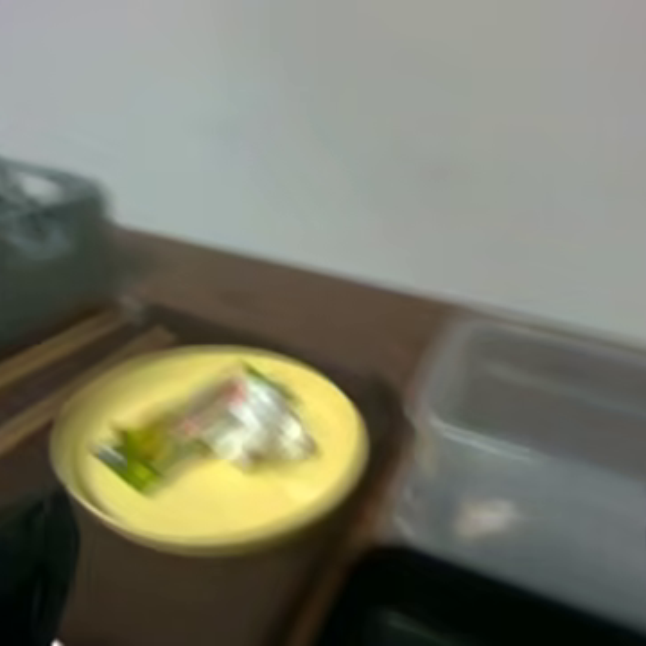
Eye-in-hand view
Q1. Teleop here, how wide is the round yellow plate so I can set the jaws? Tell me briefly.
A1. Measured across, the round yellow plate comes to 19.1 centimeters.

